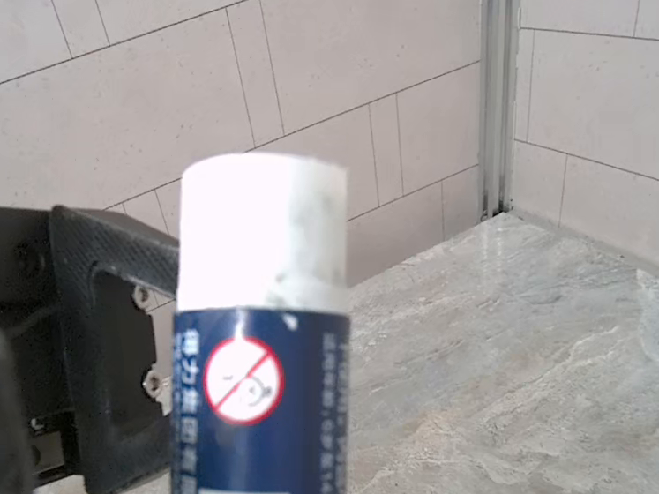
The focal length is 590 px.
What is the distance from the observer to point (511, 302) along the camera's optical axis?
2.156 feet

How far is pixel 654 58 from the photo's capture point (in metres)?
0.657

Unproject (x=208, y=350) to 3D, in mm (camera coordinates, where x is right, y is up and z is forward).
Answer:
(-15, -12, 70)

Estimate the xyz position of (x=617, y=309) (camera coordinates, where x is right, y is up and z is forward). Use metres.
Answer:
(0.280, -0.065, 0.625)

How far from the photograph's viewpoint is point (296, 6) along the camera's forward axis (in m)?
0.673

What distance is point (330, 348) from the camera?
0.239 ft

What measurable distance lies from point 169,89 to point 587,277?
0.477 metres

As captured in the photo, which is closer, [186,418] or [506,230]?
[186,418]

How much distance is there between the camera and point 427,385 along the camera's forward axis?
562 millimetres

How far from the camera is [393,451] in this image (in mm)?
498

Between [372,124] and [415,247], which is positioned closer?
[372,124]

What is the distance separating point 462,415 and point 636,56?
1.263 feet

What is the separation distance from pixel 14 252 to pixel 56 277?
11 mm

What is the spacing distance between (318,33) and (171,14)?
16.3 centimetres

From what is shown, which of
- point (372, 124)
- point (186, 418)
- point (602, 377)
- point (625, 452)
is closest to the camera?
point (186, 418)

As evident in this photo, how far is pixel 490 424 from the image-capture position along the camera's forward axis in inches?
20.15

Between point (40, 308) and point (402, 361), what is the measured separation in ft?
1.613

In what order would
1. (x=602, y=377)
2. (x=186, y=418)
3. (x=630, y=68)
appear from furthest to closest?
(x=630, y=68) → (x=602, y=377) → (x=186, y=418)

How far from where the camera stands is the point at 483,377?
0.565m

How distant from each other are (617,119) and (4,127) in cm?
62.5

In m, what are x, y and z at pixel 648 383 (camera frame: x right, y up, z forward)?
(0.269, -0.114, 0.531)

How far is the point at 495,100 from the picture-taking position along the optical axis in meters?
0.818

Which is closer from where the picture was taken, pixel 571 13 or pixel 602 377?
pixel 602 377
